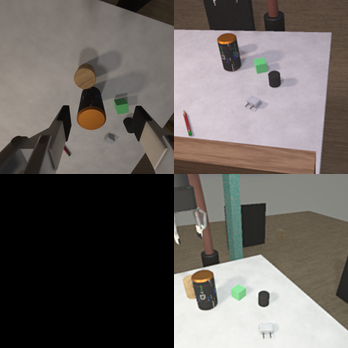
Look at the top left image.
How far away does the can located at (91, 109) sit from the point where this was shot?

0.188 metres

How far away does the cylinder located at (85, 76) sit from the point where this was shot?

0.213 metres

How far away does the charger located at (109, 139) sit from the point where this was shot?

0.362 metres

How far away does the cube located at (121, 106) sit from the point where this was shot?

0.281 metres

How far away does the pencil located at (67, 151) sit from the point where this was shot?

0.416 metres

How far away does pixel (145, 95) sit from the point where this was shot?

0.304 metres

